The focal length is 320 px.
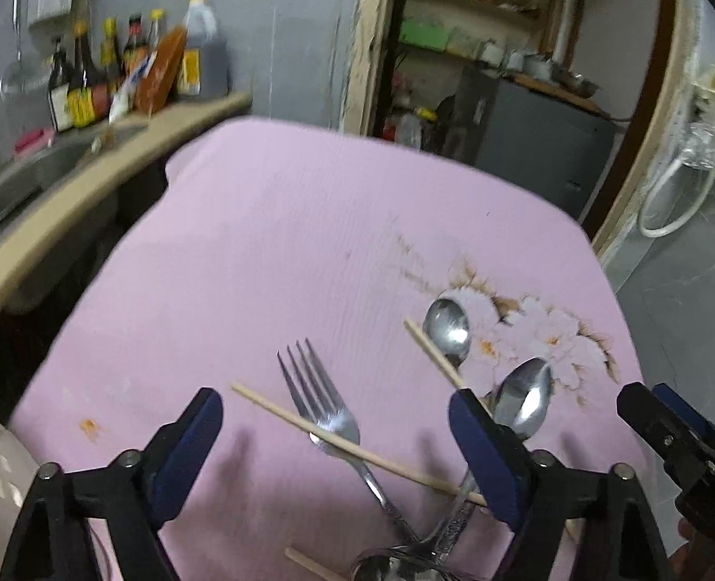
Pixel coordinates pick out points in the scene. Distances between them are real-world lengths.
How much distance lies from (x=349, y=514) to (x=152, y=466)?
0.338 ft

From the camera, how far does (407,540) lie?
0.383ft

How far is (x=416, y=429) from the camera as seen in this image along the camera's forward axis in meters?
0.162

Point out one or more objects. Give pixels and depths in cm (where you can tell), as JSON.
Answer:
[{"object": "grey cabinet", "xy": [540, 140], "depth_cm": 84.4}, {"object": "doorway", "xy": [498, 47]}, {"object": "fork", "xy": [325, 407], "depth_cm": 16.5}, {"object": "sink", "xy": [11, 187]}, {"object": "pink flowered cloth", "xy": [288, 234], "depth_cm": 25.7}]

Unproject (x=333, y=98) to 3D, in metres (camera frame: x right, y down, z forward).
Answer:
(-0.042, -0.398, 0.583)

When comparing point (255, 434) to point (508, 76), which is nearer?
point (255, 434)

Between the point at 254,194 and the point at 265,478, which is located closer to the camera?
the point at 265,478

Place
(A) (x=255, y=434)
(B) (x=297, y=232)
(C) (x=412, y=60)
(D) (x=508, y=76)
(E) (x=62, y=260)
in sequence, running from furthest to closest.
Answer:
(C) (x=412, y=60) → (D) (x=508, y=76) → (E) (x=62, y=260) → (B) (x=297, y=232) → (A) (x=255, y=434)

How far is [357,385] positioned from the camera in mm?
178

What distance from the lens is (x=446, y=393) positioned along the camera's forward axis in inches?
7.12

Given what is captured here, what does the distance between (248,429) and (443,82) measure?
1935 millimetres

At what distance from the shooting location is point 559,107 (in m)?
0.752

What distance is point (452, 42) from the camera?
4.258 feet

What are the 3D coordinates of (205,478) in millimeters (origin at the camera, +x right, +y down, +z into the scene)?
(-73, 92, 125)

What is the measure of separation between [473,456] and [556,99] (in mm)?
1129

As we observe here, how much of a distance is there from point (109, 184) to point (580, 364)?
531 millimetres

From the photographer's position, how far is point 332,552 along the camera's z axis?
0.363 feet

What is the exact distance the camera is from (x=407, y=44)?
135.8 centimetres
